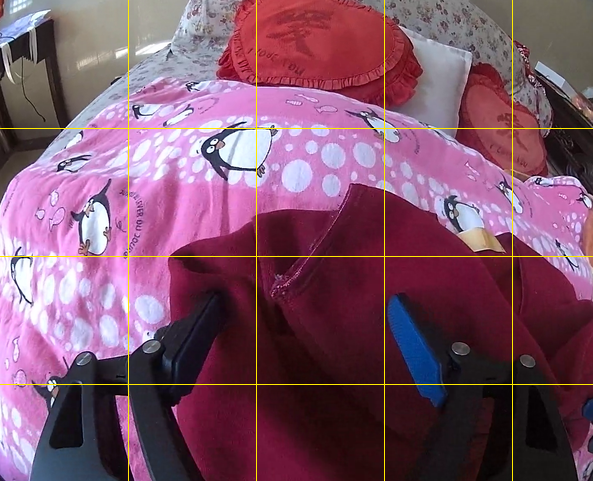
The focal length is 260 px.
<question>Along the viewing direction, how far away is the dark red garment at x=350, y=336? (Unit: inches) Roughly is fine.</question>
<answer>about 4 inches</answer>
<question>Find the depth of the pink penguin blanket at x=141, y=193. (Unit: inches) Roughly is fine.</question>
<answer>about 6 inches</answer>
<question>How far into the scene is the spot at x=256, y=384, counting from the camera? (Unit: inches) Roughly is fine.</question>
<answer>about 4 inches</answer>
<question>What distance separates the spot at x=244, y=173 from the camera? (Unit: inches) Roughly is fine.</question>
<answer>about 6 inches</answer>
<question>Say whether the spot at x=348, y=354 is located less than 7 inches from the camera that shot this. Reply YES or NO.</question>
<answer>YES</answer>
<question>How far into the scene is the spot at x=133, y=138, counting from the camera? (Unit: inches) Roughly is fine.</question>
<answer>about 9 inches</answer>
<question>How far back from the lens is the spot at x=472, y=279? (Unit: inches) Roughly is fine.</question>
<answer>about 5 inches</answer>
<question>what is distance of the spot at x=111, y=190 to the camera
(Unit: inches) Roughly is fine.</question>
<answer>about 6 inches</answer>
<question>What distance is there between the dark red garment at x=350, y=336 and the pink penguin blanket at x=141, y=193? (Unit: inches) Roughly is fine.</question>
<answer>about 6 inches</answer>
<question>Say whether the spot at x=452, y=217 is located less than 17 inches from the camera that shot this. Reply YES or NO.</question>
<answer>YES</answer>
